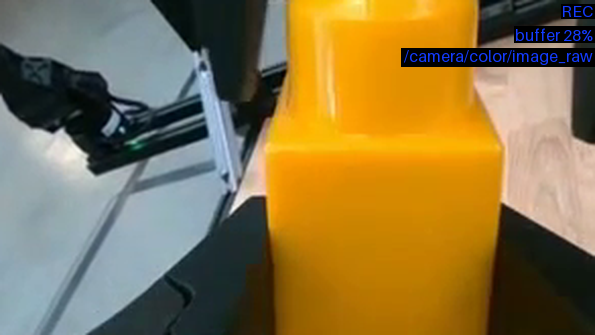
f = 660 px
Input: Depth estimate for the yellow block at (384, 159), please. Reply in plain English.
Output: The camera is separated from the yellow block at (384, 159) by 85 mm.
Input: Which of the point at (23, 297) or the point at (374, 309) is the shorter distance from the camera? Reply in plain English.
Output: Checking the point at (23, 297) against the point at (374, 309), the one with less depth is the point at (374, 309).
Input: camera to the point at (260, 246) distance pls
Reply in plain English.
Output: The estimated depth of the point at (260, 246) from the camera is 87 mm.
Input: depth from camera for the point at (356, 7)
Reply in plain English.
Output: The range from the camera to the point at (356, 7) is 81 mm.
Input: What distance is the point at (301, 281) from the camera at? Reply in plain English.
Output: The point at (301, 281) lies at roughly 95 mm from the camera.
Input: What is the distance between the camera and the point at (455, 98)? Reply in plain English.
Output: Relative to the camera, the point at (455, 98) sits at a depth of 86 mm.
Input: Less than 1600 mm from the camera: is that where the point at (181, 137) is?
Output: Yes
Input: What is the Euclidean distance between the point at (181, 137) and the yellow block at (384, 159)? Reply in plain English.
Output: The distance of the point at (181, 137) from the yellow block at (384, 159) is about 718 mm.
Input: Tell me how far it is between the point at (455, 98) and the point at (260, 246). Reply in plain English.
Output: The point at (260, 246) lies at a distance from the point at (455, 98) of about 32 mm.
